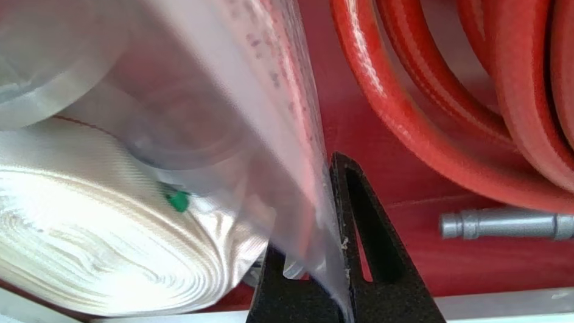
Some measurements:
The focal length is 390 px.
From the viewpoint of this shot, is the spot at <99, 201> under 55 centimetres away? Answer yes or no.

yes

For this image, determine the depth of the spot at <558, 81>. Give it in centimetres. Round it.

The spot at <558, 81> sits about 16 centimetres away.

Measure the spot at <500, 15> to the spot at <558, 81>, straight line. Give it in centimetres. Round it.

Close to 4 centimetres.

